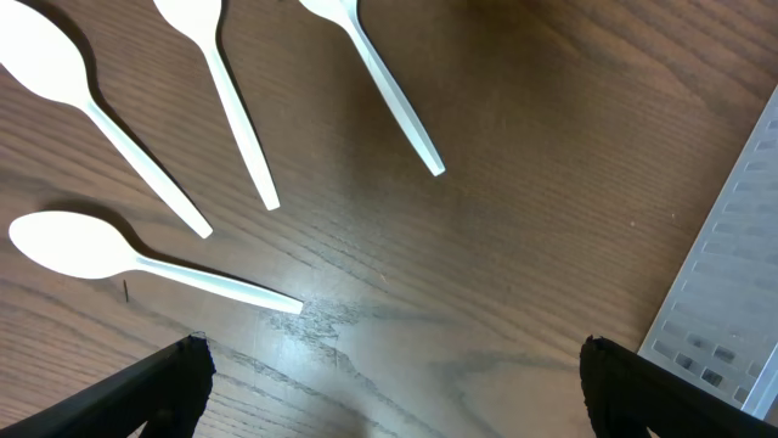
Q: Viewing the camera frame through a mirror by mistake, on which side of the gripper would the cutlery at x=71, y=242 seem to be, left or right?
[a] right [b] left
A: a
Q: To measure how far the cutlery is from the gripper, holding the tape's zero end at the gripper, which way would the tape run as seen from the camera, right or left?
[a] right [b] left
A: b
